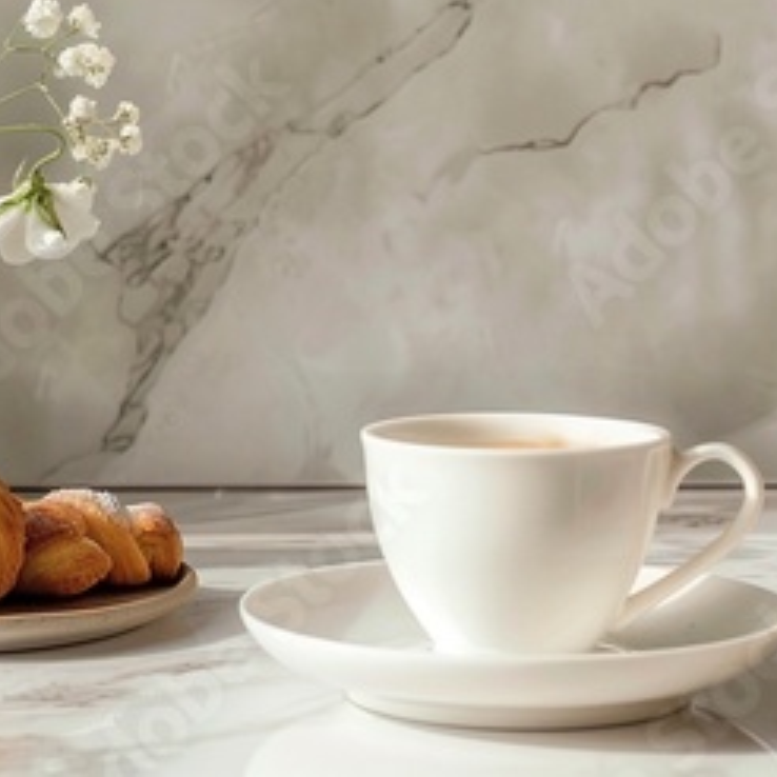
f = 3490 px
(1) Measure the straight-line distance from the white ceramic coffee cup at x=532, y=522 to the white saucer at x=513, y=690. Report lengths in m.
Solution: Approximately 0.05 m.
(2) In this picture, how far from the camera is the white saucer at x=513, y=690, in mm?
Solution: Approximately 915 mm.
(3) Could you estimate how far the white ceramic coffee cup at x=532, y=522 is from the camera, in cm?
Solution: Approximately 95 cm.
